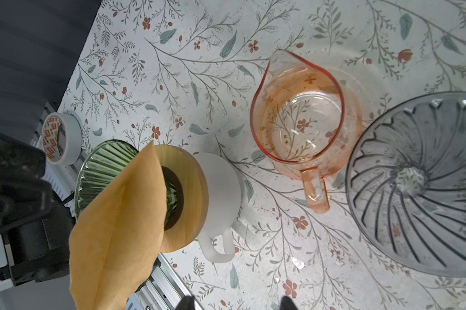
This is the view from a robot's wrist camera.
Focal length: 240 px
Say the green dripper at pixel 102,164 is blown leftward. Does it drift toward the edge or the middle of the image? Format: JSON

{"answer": "the edge"}

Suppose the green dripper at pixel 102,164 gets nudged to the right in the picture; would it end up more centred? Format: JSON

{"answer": "yes"}

